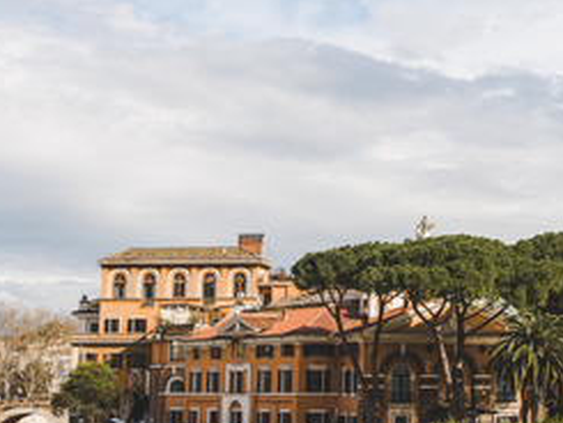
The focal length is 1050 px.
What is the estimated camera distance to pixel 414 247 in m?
59.5

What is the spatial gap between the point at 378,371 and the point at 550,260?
13.1m

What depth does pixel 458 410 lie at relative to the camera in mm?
58051

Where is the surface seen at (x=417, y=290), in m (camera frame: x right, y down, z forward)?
(7.49, 4.44, 57.67)

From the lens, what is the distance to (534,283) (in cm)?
5980

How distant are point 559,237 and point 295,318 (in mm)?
19534

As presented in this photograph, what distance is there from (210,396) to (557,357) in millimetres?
32117

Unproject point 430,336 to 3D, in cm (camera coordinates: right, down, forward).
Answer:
(976, 825, 6826)

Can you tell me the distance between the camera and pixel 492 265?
57.8 m

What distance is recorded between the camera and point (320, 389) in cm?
7088

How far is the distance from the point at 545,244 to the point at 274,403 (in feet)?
70.3

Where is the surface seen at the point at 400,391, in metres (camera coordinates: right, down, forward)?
(7.78, 11.74, 68.15)

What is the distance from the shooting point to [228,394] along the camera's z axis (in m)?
77.0

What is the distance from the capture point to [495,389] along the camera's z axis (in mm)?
67979

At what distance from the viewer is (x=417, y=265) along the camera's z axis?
2305 inches

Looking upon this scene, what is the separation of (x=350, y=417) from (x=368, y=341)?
5.11 meters

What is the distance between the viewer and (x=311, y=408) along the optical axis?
70.8 metres
